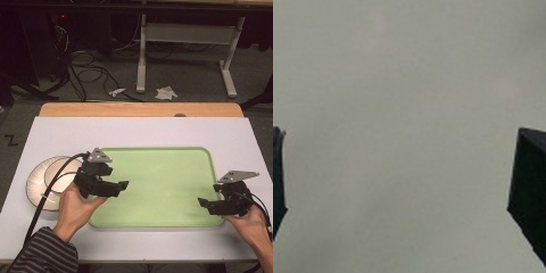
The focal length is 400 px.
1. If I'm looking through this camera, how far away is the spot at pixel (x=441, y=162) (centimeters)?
28.9 centimetres
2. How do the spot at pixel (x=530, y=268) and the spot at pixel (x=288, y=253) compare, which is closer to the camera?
the spot at pixel (x=288, y=253)
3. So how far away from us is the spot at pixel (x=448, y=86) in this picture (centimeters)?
31.3 centimetres
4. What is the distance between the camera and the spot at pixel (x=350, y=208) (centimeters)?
25.9 centimetres
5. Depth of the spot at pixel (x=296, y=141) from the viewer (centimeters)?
26.5 centimetres
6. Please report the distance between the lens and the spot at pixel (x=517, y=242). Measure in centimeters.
27.8 centimetres
